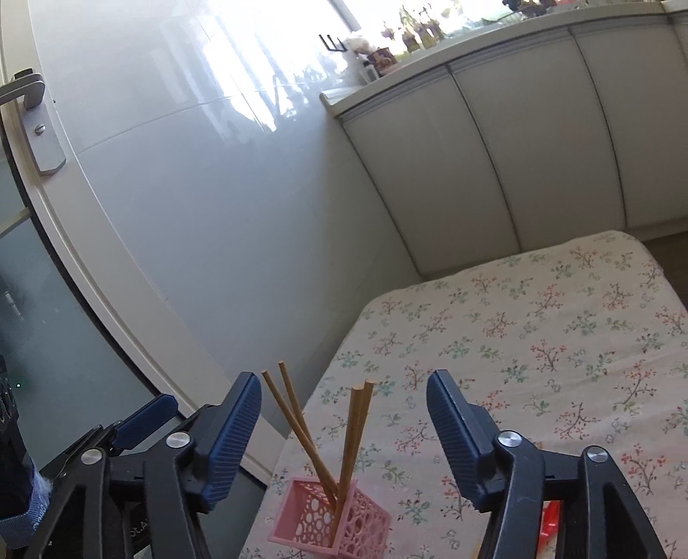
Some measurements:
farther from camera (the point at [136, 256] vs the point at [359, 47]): the point at [359, 47]
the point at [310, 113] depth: 82.3 cm
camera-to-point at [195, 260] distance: 50.6 cm
